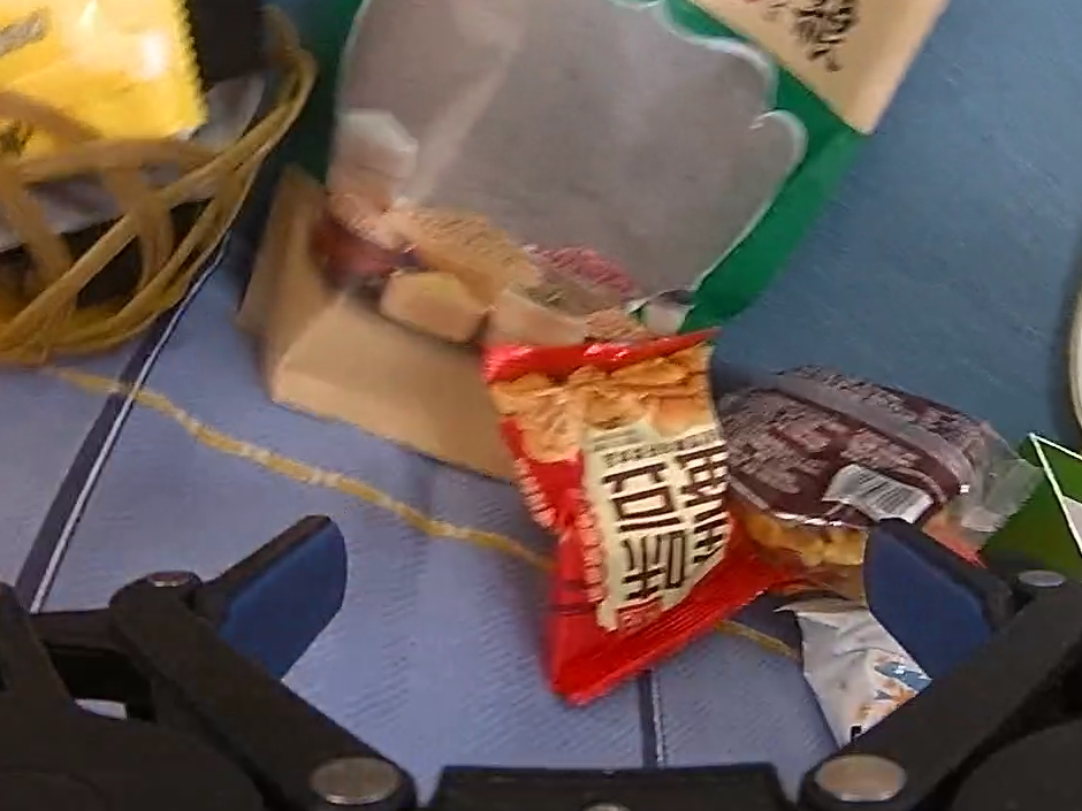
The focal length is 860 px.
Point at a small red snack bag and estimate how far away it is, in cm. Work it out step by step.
Position in the image: (612, 433)
Opposite edges: (602, 342), (669, 654)
Span in the image = sqrt((669 - 602)^2 + (654 - 342)^2) = 319 px
Real span ≈ 8.8 cm
Distance = focal length * real span / span in the image = 860 * 8.8 / 319 = 23.7 cm
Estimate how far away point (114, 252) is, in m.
0.171
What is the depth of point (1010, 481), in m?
0.269
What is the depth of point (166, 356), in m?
0.219
